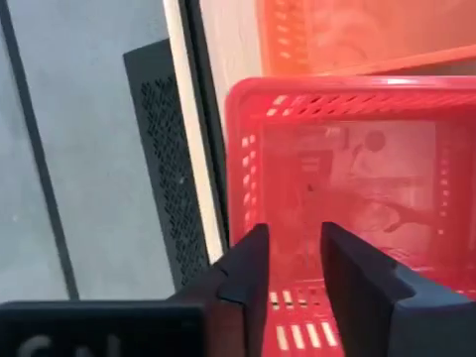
fingertip-to-top red basket at x=410, y=207 distance (cm):
12.0
